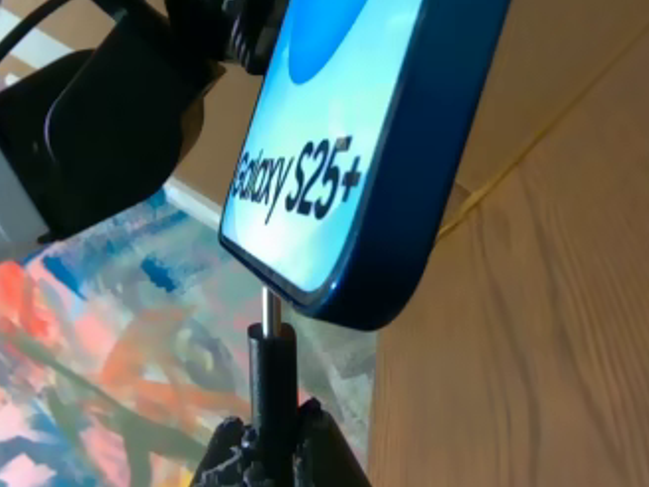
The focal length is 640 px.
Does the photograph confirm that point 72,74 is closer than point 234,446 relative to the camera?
No

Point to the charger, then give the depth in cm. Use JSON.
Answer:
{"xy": [266, 363], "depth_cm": 9.0}

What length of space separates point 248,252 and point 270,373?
18mm

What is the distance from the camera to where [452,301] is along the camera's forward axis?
0.688 metres

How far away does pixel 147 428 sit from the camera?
109.6 cm

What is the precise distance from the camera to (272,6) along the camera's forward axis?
0.176 metres

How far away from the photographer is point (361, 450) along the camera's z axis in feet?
3.291

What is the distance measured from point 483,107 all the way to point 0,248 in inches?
23.56

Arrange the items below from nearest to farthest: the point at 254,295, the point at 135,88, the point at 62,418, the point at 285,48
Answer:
the point at 285,48 → the point at 135,88 → the point at 254,295 → the point at 62,418

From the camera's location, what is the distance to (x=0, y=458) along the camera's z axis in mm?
1195

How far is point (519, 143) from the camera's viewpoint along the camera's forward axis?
74.0 cm

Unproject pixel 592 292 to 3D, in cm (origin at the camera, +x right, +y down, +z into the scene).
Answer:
(19.6, 3.6, 49.6)

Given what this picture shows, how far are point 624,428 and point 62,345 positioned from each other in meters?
0.872

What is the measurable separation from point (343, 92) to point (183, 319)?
0.917 m

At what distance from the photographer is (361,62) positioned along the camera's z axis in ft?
0.229

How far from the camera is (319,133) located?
0.077 m

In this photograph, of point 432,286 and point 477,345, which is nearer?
point 477,345

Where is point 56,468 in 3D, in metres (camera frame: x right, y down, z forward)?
(-0.512, 0.430, 1.187)
